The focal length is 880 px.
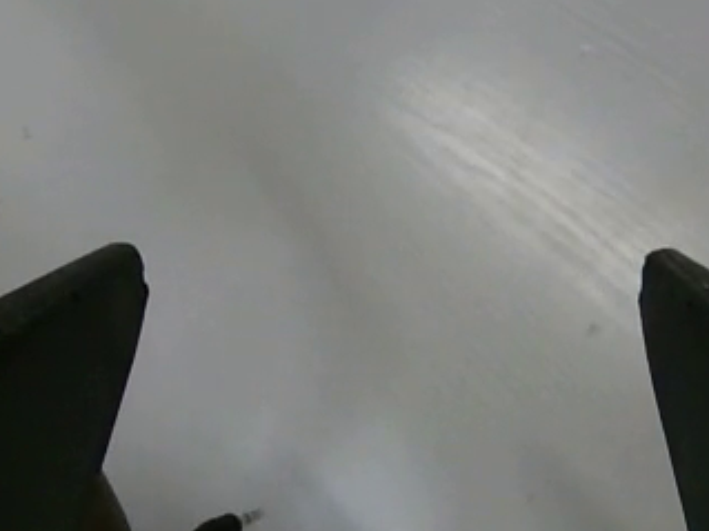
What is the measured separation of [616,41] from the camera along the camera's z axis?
324mm

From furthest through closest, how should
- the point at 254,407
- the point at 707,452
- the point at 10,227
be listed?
1. the point at 10,227
2. the point at 254,407
3. the point at 707,452

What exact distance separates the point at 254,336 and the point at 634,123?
17.7 cm

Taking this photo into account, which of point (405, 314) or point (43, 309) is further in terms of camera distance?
point (405, 314)

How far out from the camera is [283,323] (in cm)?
37.0

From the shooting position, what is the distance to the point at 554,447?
0.312 m

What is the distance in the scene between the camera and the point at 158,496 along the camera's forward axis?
384mm

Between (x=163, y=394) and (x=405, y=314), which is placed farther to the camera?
(x=163, y=394)

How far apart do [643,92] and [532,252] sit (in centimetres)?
7.3

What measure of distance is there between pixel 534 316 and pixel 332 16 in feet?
0.536

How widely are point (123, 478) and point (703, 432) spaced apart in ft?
1.051

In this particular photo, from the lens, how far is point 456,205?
343mm

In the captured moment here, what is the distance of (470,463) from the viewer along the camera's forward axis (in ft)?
1.066

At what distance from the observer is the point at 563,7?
33.6 centimetres

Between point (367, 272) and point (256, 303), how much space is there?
5.3 cm

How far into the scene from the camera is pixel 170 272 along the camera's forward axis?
15.77 inches

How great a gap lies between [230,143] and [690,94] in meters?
0.201

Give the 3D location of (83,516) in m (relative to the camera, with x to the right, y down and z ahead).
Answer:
(-0.038, 0.035, 0.132)

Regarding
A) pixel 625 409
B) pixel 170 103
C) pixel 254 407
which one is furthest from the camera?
pixel 170 103

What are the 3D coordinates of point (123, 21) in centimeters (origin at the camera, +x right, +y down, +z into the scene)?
(-11.8, -12.4, 44.1)

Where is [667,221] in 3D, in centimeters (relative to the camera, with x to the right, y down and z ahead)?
(11.2, -1.6, 30.5)

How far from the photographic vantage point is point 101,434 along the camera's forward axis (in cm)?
13.7

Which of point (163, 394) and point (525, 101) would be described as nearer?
point (525, 101)
